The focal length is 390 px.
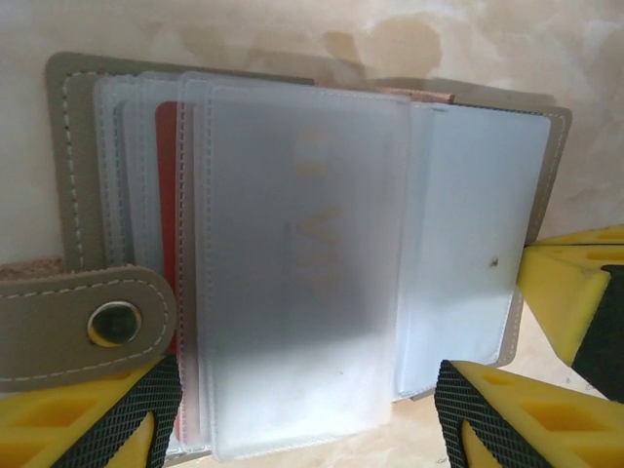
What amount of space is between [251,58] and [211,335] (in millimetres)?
67

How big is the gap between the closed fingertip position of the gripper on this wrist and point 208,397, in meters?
0.025

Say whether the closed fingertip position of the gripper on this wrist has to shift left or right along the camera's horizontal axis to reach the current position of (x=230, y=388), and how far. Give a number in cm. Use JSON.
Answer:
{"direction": "left", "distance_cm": 1.9}

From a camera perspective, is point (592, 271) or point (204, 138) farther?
point (592, 271)

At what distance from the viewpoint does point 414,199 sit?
11.0cm

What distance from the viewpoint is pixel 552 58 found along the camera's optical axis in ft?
0.446

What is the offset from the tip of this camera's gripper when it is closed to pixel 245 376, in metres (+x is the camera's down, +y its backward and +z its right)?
(0.000, 0.000, -0.016)

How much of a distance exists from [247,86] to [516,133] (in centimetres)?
9.2

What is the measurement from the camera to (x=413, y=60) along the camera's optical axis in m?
0.112

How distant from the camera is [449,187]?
0.380ft

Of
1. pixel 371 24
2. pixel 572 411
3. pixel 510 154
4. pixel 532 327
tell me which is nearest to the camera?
pixel 572 411

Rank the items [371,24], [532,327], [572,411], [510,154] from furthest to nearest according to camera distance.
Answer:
1. [532,327]
2. [510,154]
3. [371,24]
4. [572,411]

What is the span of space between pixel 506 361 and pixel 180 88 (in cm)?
16.5

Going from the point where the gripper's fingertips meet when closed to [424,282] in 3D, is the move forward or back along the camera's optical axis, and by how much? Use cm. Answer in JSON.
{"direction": "forward", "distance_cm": 2.7}

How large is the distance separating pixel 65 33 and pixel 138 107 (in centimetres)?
2.0

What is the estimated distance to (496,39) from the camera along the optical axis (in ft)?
0.404

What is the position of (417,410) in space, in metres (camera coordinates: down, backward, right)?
(0.068, -0.149, 0.044)

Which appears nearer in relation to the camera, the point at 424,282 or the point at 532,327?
the point at 424,282

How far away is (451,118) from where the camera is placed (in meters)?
0.110

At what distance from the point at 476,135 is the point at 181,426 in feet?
0.381

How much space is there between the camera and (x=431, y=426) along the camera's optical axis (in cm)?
15.4

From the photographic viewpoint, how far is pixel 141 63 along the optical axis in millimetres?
82

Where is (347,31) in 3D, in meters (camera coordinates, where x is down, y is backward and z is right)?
(-0.055, -0.101, 0.011)

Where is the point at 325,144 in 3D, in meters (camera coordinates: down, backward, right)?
(-0.022, -0.090, 0.005)

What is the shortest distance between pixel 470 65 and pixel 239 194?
3.50 inches

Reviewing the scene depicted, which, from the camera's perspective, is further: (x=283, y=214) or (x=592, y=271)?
(x=592, y=271)

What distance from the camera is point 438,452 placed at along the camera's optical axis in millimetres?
160
